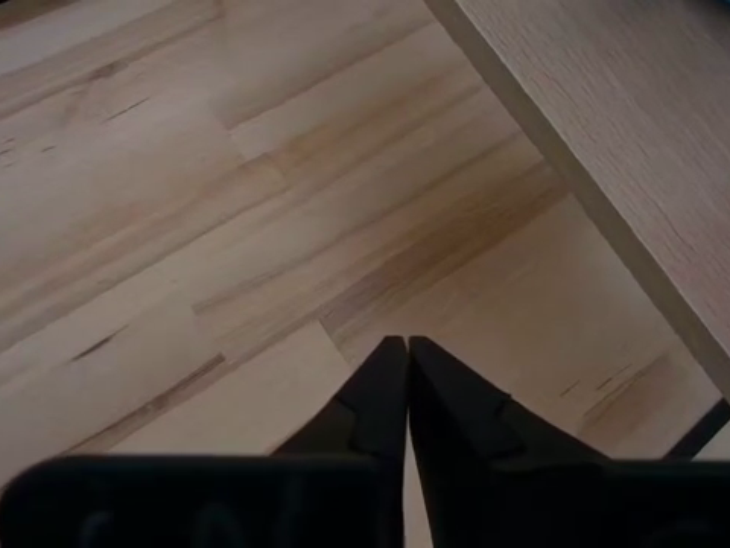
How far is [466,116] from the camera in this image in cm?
31.9

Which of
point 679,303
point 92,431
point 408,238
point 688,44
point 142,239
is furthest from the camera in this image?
point 408,238

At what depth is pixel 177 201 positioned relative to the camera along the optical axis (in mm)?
272

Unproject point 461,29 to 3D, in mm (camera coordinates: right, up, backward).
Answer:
(31, 78, -157)

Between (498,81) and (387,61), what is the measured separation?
18.3 cm

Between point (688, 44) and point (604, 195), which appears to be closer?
point (604, 195)

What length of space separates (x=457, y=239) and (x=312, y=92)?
0.416 feet

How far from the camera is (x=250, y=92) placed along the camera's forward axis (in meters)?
0.30

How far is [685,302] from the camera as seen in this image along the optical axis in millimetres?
139

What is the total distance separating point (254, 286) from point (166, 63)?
14.8 cm

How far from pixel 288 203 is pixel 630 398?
0.23 m

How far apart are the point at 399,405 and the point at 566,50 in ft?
0.45

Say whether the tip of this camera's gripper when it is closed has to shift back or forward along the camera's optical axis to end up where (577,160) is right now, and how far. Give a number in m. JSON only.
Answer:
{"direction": "forward", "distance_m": 0.037}

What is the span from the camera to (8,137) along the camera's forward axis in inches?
10.48

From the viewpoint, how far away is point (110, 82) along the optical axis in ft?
0.93

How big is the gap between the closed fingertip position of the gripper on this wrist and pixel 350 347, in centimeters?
16.0

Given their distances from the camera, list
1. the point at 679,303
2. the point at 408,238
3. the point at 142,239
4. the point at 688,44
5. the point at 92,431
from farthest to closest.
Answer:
1. the point at 408,238
2. the point at 142,239
3. the point at 92,431
4. the point at 688,44
5. the point at 679,303

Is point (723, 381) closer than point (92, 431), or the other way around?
point (723, 381)

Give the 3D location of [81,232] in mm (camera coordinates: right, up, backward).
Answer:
(-150, 22, -259)

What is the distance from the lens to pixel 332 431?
0.212ft

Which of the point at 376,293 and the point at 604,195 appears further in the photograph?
the point at 376,293

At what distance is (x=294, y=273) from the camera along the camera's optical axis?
0.895 feet

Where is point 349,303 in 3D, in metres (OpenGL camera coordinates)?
(-0.009, -0.016, -0.274)

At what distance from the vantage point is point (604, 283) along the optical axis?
305 millimetres

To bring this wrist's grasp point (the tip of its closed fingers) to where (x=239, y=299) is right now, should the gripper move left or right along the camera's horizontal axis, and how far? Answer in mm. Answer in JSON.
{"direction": "left", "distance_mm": 77}

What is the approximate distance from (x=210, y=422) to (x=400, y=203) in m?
0.16

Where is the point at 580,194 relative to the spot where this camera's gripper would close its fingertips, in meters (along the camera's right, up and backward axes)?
(0.057, 0.045, -0.043)
